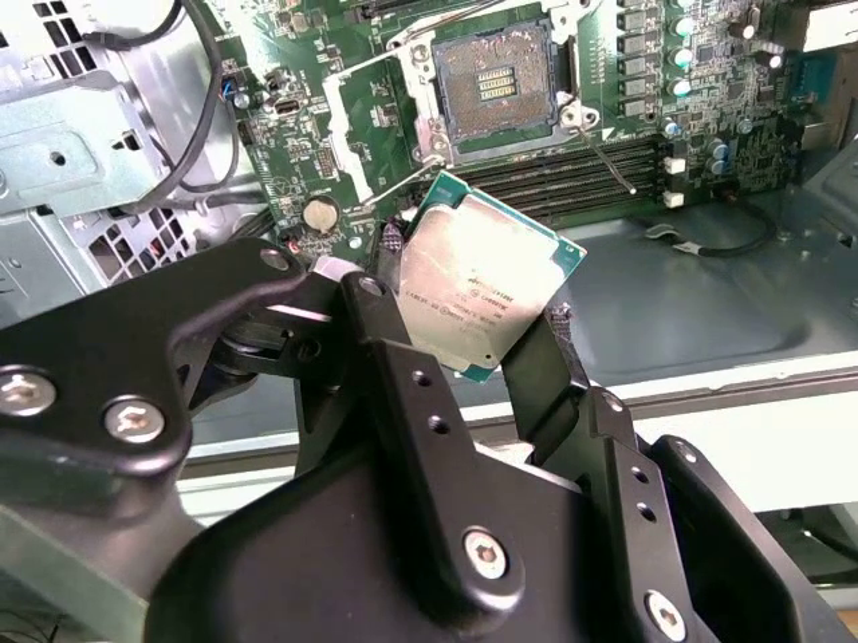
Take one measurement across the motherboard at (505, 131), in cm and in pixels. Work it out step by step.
Real size ≈ 29.7 cm
Opposite edges: (240, 131), (801, 131)
Apparent size = 801 − 240 = 561 px
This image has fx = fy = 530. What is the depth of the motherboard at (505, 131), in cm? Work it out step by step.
Distance from the camera = focal length × real size ÷ apparent size = 530 × 29.7 ÷ 561 = 28.1 cm
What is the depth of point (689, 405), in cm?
20.1
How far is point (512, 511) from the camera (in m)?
0.08
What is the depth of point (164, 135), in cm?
31.0
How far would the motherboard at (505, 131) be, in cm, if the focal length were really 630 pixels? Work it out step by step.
Distance from the camera = focal length × real size ÷ apparent size = 630 × 29.7 ÷ 561 = 33.4 cm
